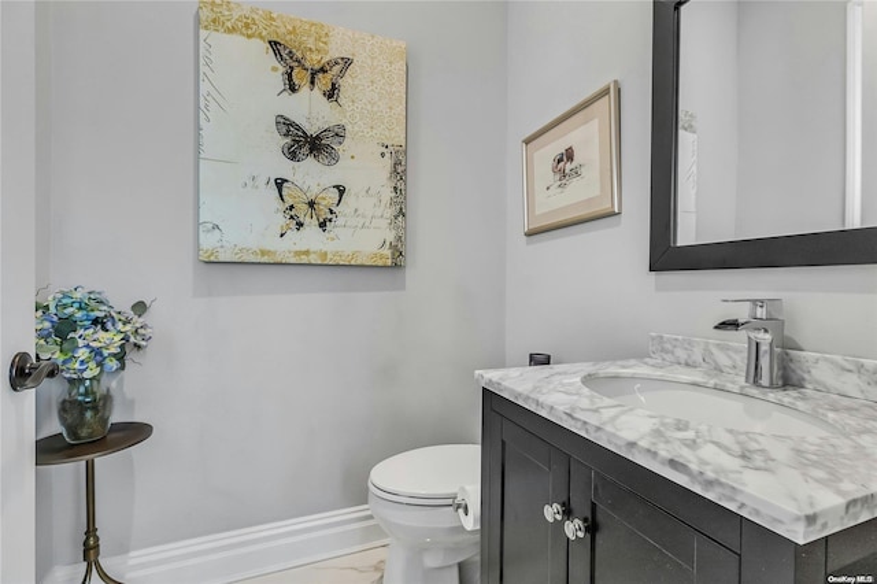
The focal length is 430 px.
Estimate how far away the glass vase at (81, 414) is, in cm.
120.1
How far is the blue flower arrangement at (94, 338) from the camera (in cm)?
116.9
